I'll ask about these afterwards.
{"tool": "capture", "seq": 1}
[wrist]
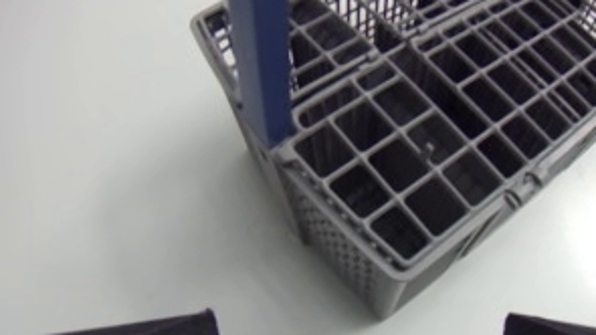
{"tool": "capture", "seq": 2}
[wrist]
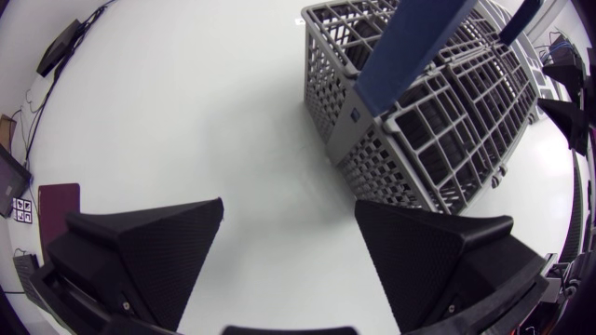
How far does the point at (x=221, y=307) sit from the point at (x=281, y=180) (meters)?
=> 0.152 m
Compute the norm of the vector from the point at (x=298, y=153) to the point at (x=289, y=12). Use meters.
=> 0.218 m
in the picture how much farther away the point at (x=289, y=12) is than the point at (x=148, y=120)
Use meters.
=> 0.041 m
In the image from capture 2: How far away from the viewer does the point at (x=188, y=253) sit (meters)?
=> 0.069 m
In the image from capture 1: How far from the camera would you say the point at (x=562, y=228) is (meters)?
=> 0.253 m
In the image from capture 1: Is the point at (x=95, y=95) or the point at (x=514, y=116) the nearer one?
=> The point at (x=514, y=116)
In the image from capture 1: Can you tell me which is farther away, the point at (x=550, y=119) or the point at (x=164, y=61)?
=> The point at (x=164, y=61)
